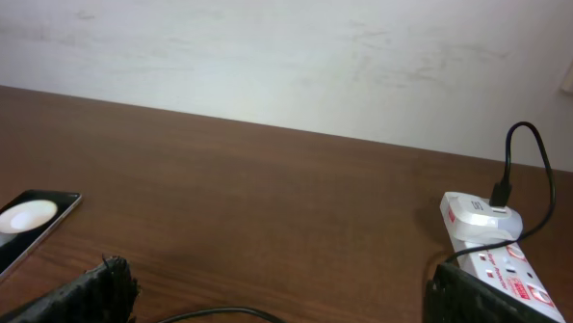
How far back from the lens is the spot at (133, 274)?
0.30 m
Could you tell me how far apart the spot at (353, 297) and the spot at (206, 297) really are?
0.14 m
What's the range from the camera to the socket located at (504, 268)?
0.31 m
